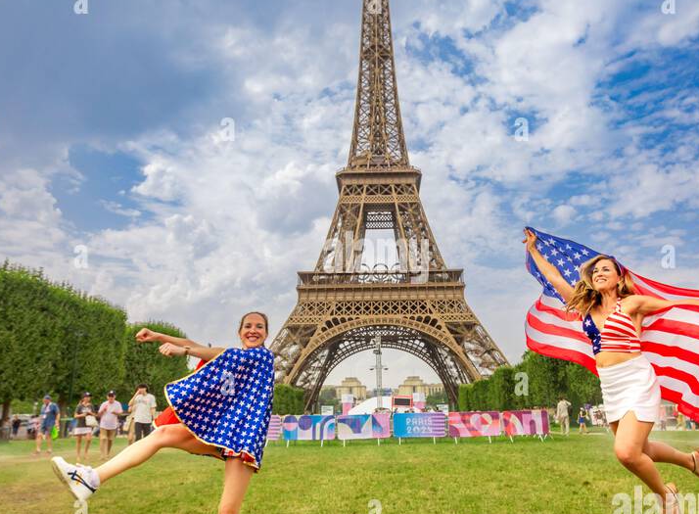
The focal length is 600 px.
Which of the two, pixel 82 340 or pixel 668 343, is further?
pixel 82 340

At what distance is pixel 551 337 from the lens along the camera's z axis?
18.8ft

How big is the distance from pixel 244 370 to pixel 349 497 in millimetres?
6347

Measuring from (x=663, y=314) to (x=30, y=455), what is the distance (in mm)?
22754

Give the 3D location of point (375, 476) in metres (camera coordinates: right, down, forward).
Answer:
(0.58, 4.86, 12.80)

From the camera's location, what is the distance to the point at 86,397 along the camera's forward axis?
1762 centimetres

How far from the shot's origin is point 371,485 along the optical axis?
450 inches

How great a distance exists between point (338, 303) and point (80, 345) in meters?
17.0

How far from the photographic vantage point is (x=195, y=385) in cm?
447

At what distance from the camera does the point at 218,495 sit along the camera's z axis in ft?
35.5

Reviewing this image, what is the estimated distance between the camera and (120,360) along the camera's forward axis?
1651 inches

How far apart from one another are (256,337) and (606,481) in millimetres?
8953

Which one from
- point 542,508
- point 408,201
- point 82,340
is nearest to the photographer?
point 542,508

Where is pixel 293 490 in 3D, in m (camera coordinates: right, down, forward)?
(-1.06, 4.46, 11.10)

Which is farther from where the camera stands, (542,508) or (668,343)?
(542,508)

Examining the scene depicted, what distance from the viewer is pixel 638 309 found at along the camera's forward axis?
4.55 meters

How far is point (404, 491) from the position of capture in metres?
10.3

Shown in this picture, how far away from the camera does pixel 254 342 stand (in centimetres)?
467

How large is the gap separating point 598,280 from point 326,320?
3766 cm

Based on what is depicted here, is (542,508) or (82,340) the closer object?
(542,508)

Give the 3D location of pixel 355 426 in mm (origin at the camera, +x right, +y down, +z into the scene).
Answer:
(308, 7520, 25772)

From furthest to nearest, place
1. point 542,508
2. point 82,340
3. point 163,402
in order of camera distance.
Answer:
point 82,340
point 163,402
point 542,508

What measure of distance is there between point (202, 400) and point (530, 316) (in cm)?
338
